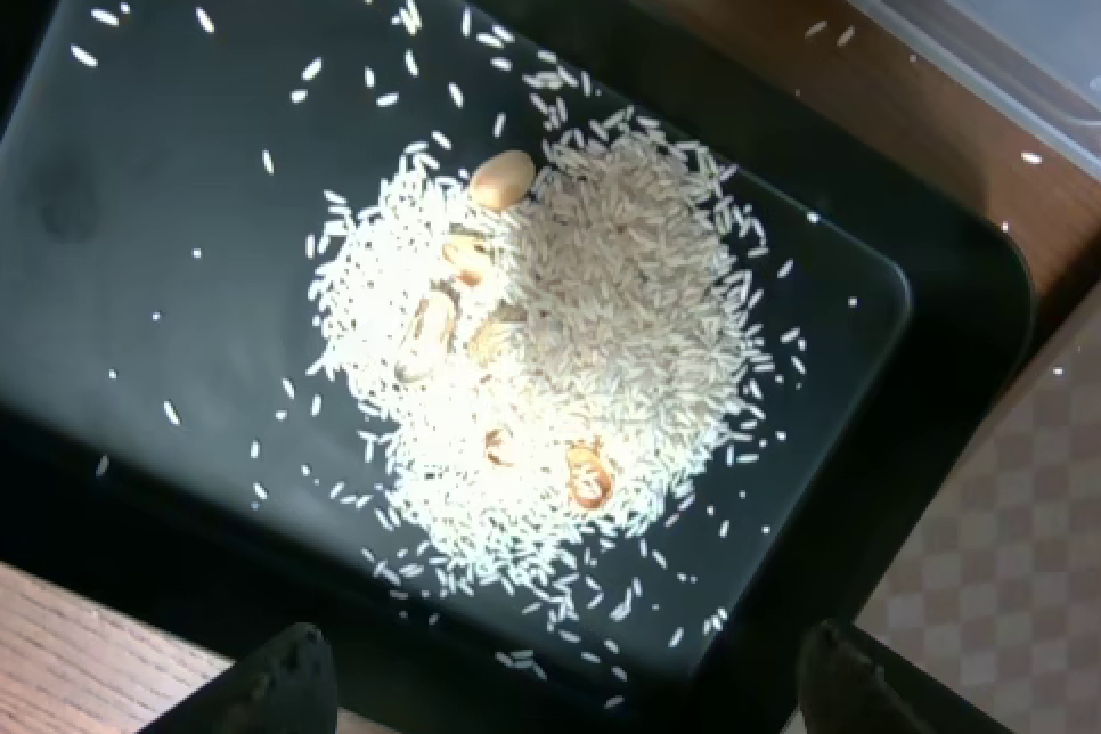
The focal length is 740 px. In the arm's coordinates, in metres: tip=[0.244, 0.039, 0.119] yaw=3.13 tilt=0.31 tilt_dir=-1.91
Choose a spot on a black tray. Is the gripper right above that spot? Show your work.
Black tray: at (92, 183)
Going straight down, the gripper lands at: (515, 445)
Offset right in the picture: about -0.115 m
Offset up in the picture: about 0.073 m
Picture right, in the arm's axes = (cos(yaw), sin(yaw)) = (cos(3.13), sin(3.13)) = (-1.000, 0.012)
Picture up, in the arm's axes = (-sin(yaw), cos(yaw)) = (-0.012, -1.000)
Move = offset right * picture right + offset up * picture up = -0.115 * (-1.000, 0.012) + 0.073 * (-0.012, -1.000) = (0.114, -0.074) m
Goal = tip + move = (0.244, 0.039) + (0.114, -0.074) = (0.358, -0.035) m
Length of the move = sqrt(0.114^2 + (-0.074)^2) = 0.136 m
Lined up (within 0.02 m)? 0.136 >= 0.02, so no
